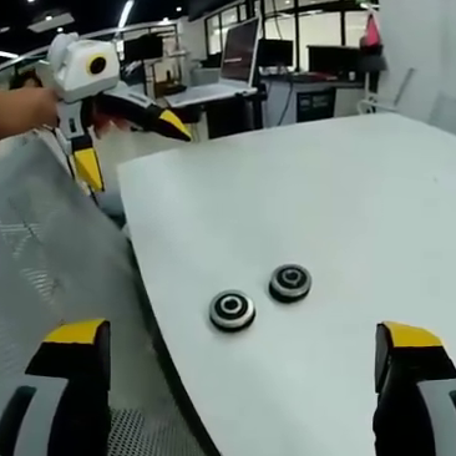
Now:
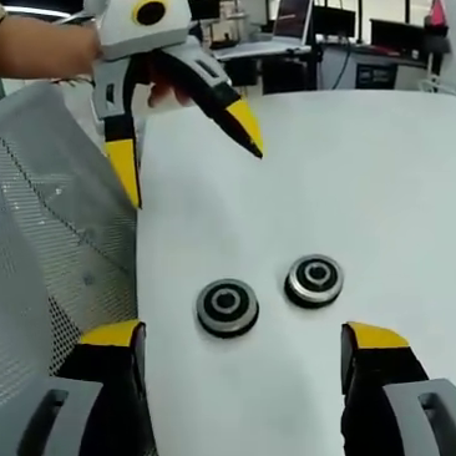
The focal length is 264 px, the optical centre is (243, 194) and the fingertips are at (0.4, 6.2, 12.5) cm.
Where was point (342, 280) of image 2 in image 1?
[310, 279]
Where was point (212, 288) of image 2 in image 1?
[219, 297]
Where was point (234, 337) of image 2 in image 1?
[240, 330]
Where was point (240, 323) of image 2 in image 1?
[244, 319]
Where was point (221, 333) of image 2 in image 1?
[229, 328]
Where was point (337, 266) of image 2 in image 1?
[305, 270]
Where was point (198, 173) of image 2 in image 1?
[176, 208]
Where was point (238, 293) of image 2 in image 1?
[239, 299]
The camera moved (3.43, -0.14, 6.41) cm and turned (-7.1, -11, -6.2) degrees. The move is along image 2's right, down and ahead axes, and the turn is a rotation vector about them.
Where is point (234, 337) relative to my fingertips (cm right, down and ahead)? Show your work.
In image 1: (240, 330)
Lens distortion: large, but it has little effect on this depth
Without the rotation = (240, 330) rotated by (7.1, 11, 6.2) degrees = (277, 294)
Shift in x = 277 − 234 = 43 px
Pixels from centre = 277 − 243 = 34 px
Depth = (focal length × move right − pixels from centre × move ahead) ÷ shift = (264 × 3.43 − 34 × 6.41) ÷ 43 = (905.52 − 217.94) ÷ 43 = 687.58 ÷ 43 = 16.0 cm
Right of the camera ≈ -0.6 cm
Down from the camera ≈ 9.6 cm
Offset = (right, down, depth) − fingertips = (-0.6, 9.6, 16.0) − (0.4, 6.2, 12.5) = (-1.0, 3.4, 3.5) cm
Between the fingers? no
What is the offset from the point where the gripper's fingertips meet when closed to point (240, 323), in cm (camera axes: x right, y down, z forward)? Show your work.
In image 1: (244, 319)
Lens distortion: large, but it has little effect on this depth
Without the rotation = (244, 319) rotated by (7.1, 11, 6.2) degrees = (283, 285)
Shift in x = 283 − 240 = 43 px
Pixels from centre = 283 − 243 = 40 px
Depth = (focal length × move right − pixels from centre × move ahead) ÷ shift = (264 × 3.43 − 40 × 6.41) ÷ 43 = (905.52 − 256.4) ÷ 43 = 649.12 ÷ 43 = 15.1 cm
Right of the camera ≈ -0.2 cm
Down from the camera ≈ 8.0 cm
Offset = (right, down, depth) − fingertips = (-0.2, 8.0, 15.1) − (0.4, 6.2, 12.5) = (-0.6, 1.8, 2.6) cm
Between the fingers? no
